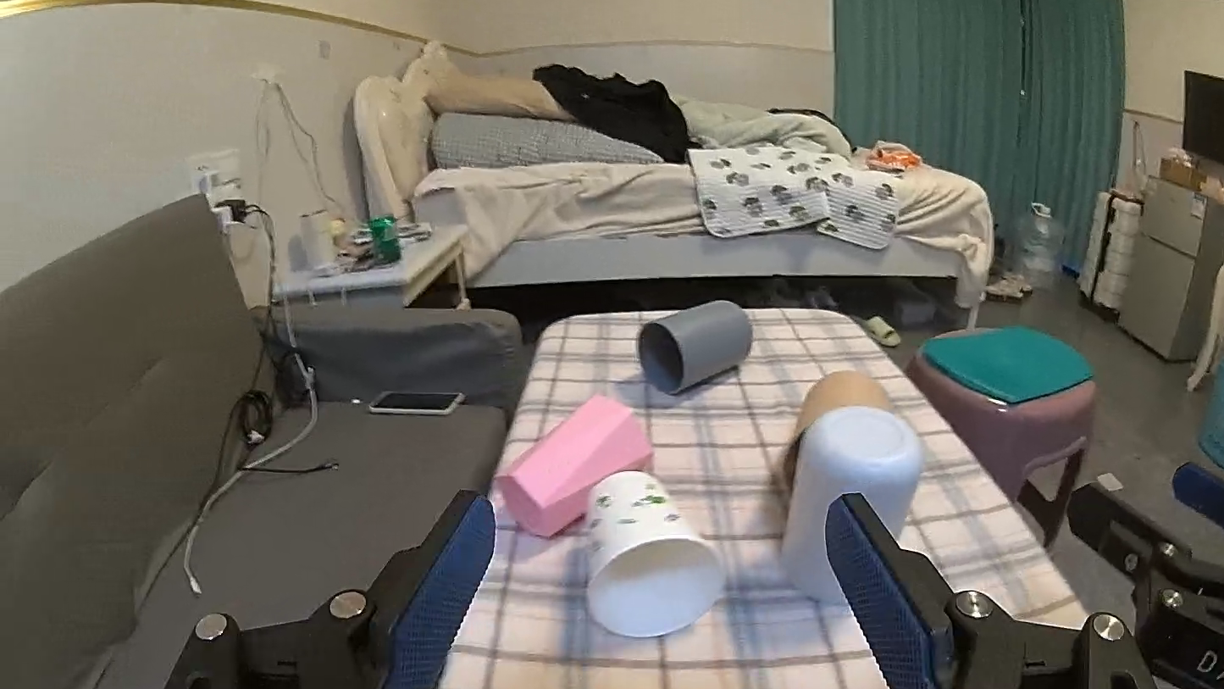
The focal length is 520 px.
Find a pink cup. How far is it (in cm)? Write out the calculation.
Pixel: (572, 463)
Edges: (510, 515), (638, 418)
Span in pixels = √((638 - 510)² + (515 - 418)²) = 161 px
Physical span ≈ 10.9 cm
Depth = focal length × physical span / span in pixels = 520 × 10.9 / 161 = 35.2 cm
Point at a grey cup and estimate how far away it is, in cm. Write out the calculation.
Pixel: (695, 344)
Edges: (641, 367), (751, 327)
Span in pixels = √((751 - 641)² + (367 - 327)²) = 117 px
Physical span ≈ 11.6 cm
Depth = focal length × physical span / span in pixels = 520 × 11.6 / 117 = 51.6 cm
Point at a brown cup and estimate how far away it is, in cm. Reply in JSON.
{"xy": [843, 391], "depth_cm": 35.3}
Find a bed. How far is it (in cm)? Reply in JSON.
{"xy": [678, 197], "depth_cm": 153.1}
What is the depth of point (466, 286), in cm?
155.1
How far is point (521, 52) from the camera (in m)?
2.562
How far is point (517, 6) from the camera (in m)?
2.438
